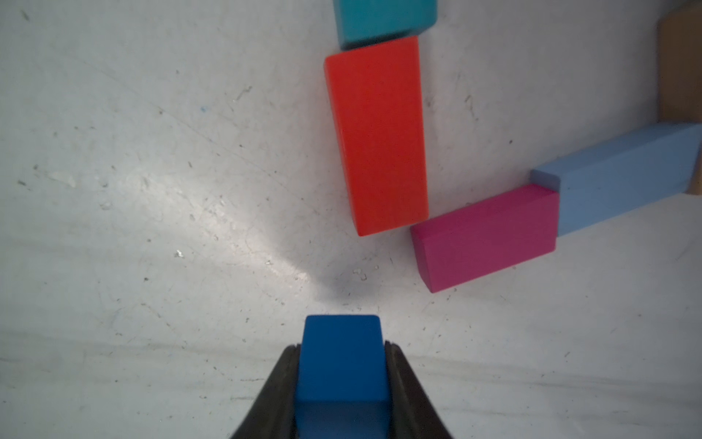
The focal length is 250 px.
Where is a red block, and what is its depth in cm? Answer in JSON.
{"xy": [374, 86], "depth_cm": 7.9}
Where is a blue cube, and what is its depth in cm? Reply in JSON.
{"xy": [371, 22], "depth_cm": 7.4}
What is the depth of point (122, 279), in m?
0.108
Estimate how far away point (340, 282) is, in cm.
12.4
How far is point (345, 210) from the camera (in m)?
0.110
